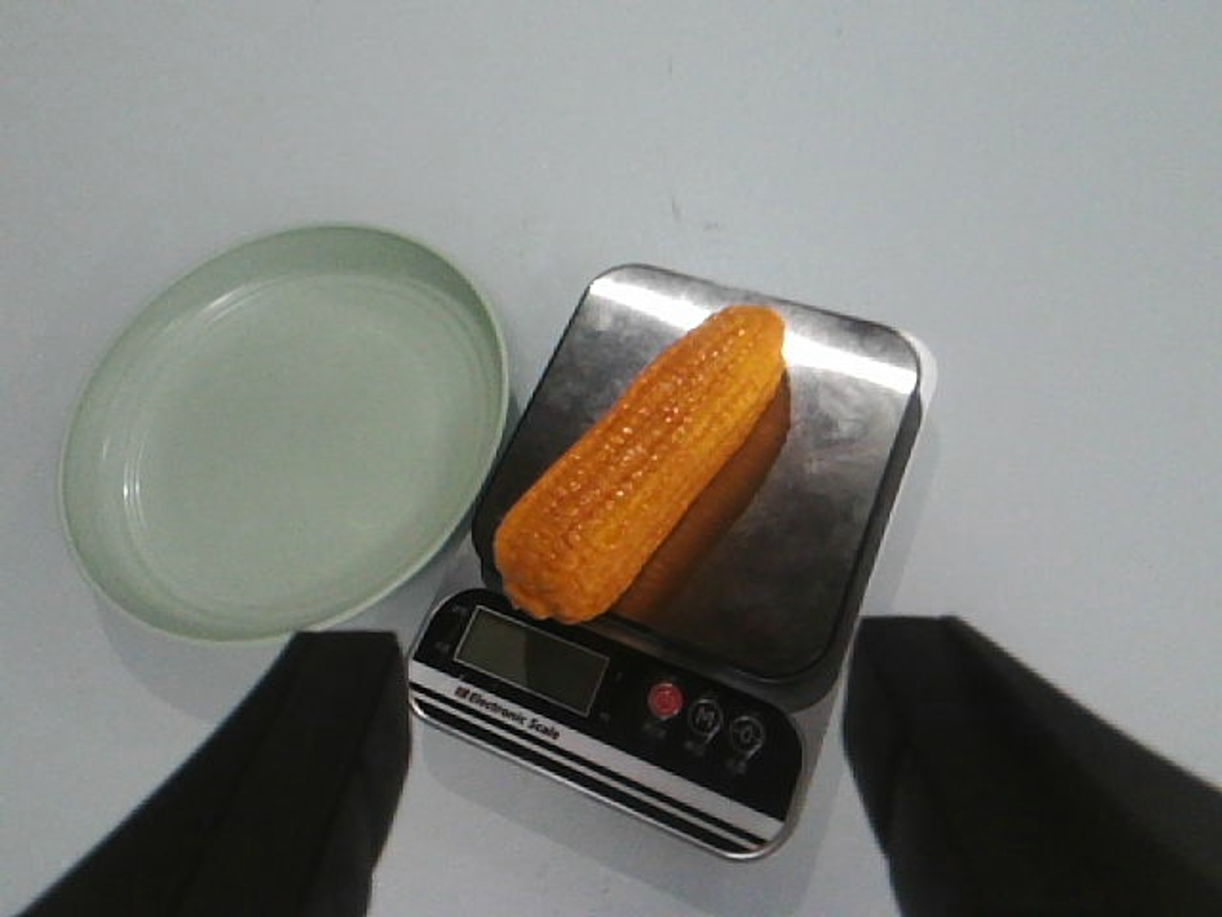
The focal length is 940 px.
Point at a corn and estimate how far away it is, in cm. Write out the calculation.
Position in the image: (579, 535)
Edge pixels: (516, 604), (782, 322)
Size in pixels = sqrt((782 - 516)^2 + (604 - 322)^2) = 388 px
Physical size ≈ 13.4 cm
Depth = focal length * physical size / size in pixels = 940 * 13.4 / 388 = 32.5 cm
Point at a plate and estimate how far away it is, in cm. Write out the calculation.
Position in the image: (287, 434)
Edge pixels: (116, 605), (454, 267)
Size in pixels = sqrt((454 - 116)^2 + (605 - 267)^2) = 478 px
Physical size ≈ 19.2 cm
Depth = focal length * physical size / size in pixels = 940 * 19.2 / 478 = 37.8 cm
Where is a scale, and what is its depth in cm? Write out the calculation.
Position in the image: (680, 705)
Edge pixels: (578, 790), (798, 304)
Size in pixels = sqrt((798 - 578)^2 + (790 - 304)^2) = 533 px
Physical size ≈ 19.4 cm
Depth = focal length * physical size / size in pixels = 940 * 19.4 / 533 = 34.2 cm
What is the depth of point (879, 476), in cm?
32.8
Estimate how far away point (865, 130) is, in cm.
44.4
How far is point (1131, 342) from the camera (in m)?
0.375
